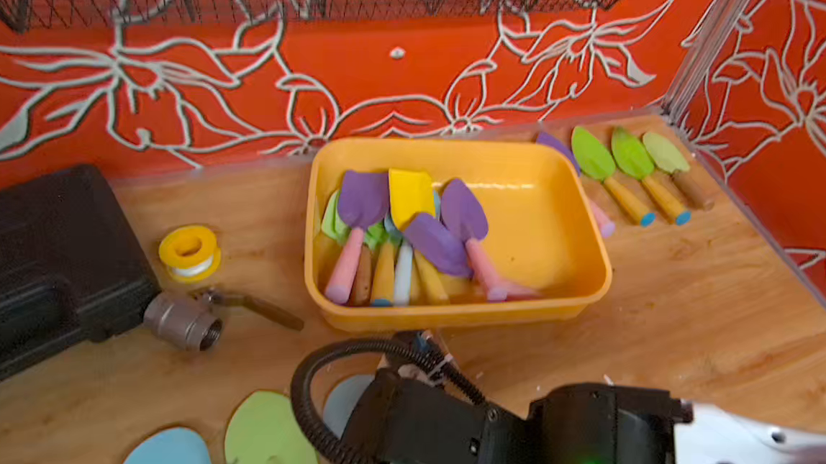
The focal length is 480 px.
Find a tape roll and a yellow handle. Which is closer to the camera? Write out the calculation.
Tape roll: at (190, 252), depth: about 56.7 cm
Yellow handle: at (641, 216), depth: about 72.8 cm
Depths: 56.7 < 72.8
Closer: tape roll
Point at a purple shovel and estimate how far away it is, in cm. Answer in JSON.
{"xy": [362, 204], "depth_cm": 62.2}
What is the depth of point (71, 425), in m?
0.444
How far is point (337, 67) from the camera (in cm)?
64.9
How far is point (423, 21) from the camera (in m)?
0.652
